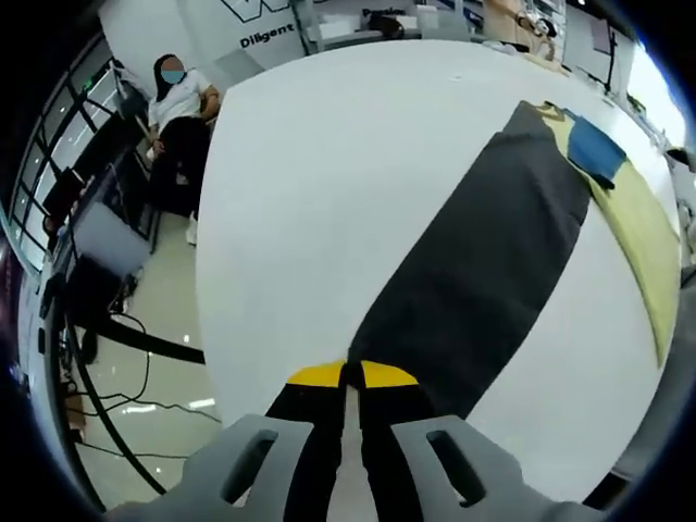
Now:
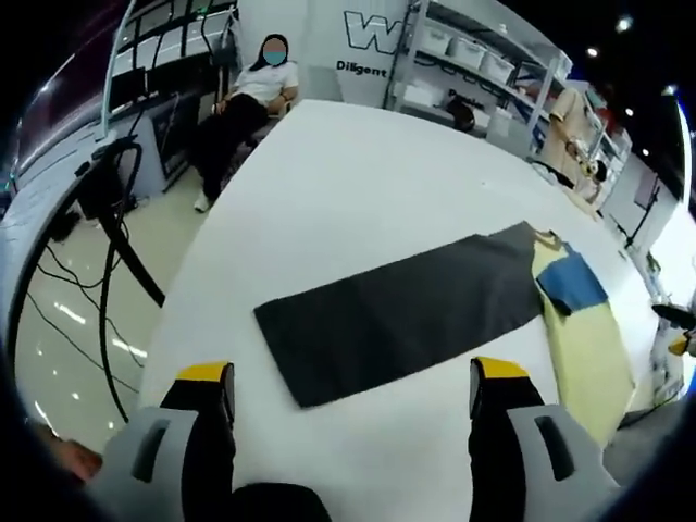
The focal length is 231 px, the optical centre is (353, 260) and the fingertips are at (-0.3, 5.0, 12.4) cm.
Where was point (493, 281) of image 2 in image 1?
[539, 178]
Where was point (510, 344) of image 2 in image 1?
[586, 243]
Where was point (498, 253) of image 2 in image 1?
[525, 146]
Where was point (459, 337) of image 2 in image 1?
[547, 262]
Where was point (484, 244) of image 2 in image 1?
[507, 140]
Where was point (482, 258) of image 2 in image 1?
[515, 157]
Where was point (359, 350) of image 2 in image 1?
[467, 336]
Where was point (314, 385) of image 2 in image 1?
[449, 405]
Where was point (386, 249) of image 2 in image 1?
[423, 193]
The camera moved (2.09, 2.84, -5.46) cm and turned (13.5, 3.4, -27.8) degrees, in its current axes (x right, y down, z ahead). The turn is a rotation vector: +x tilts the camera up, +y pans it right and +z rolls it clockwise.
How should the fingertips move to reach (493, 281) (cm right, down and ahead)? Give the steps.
Same point in image 1: (539, 178)
Lens distortion: large, but it mostly cancels out here
With the camera's turn undone = (539, 178) rotated by (-13.5, -3.4, 27.8) degrees = (519, 322)
Disparity in y = 322 - 281 = 41 px
Pixels from centre = 322 - 260 = 62 px
Depth = (focal length * move down - pixels from centre * move ahead) / disparity = (231 * 2.84 - 62 * (-5.46)) / 41 = (656.04 - (-338.52)) / 41 = 994.56 / 41 = 24.3 cm
Right of the camera: about 16.9 cm
Down from the camera: about 2.5 cm
From the fingertips = (right, down, depth) - fingertips = (16.9, 2.5, 24.3) - (-0.3, 5.0, 12.4) = (17.2, -2.5, 11.9) cm
Between the fingers? no
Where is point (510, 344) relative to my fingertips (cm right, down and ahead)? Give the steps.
Same point in image 1: (586, 243)
Lens distortion: too large to triangulate
Depth by eye: about 18.7 cm
Right of the camera: about 16.2 cm
Down from the camera: about 8.6 cm
From the fingertips = (right, down, depth) - fingertips = (16.2, 8.6, 18.7) - (-0.3, 5.0, 12.4) = (16.5, 3.6, 6.3) cm
Between the fingers? no
